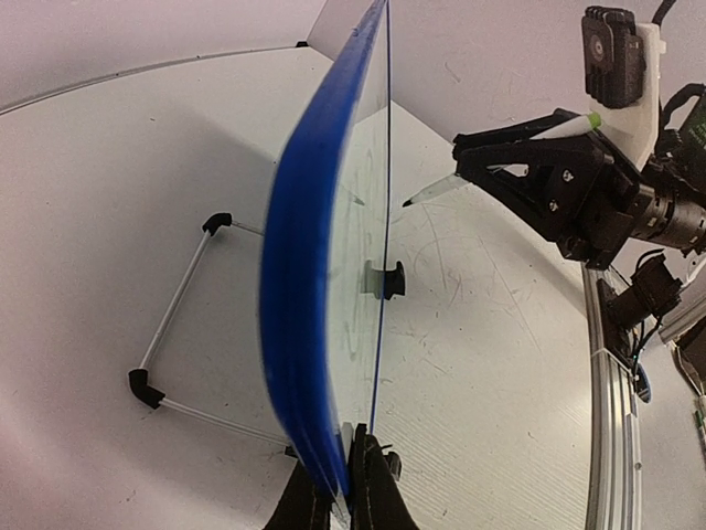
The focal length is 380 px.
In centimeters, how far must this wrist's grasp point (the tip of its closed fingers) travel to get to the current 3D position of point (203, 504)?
13.1

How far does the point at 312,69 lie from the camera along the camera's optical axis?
611 millimetres

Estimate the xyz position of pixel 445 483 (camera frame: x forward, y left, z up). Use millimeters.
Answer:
(235, -74, -165)

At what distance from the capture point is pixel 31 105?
0.268 metres

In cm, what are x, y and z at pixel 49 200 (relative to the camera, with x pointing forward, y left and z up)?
(22.5, 22.7, 4.4)

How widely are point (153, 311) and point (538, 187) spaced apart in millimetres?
256

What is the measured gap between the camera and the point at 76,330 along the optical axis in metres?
0.186

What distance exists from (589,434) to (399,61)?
0.707m

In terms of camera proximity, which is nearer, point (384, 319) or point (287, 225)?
point (287, 225)

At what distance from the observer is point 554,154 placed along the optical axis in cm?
17.8

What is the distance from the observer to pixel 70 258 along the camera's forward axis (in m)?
0.210

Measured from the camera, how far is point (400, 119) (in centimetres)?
63.3

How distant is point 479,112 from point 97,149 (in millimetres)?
638

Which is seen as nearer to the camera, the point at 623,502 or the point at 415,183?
the point at 623,502

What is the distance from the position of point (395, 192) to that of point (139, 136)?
29.8 cm

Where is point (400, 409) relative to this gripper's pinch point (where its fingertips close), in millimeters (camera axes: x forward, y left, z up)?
(169, -42, -60)

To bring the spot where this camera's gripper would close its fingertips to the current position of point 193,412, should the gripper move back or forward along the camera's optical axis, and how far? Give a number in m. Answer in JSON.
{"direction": "forward", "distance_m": 0.101}

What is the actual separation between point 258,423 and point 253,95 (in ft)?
1.328

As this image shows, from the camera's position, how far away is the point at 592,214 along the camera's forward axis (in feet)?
0.605

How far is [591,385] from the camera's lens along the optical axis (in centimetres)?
40.4

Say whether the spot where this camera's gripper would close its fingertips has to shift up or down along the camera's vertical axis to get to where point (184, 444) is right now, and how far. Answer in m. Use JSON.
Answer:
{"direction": "down", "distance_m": 0.053}

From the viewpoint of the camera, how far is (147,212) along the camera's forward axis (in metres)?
0.267

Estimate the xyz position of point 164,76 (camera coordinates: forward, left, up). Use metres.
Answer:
(0.398, 0.224, 0.227)

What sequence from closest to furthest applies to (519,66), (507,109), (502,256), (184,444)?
(184,444) → (502,256) → (519,66) → (507,109)

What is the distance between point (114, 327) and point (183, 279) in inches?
2.43

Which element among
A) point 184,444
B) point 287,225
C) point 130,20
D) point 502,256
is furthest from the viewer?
point 502,256
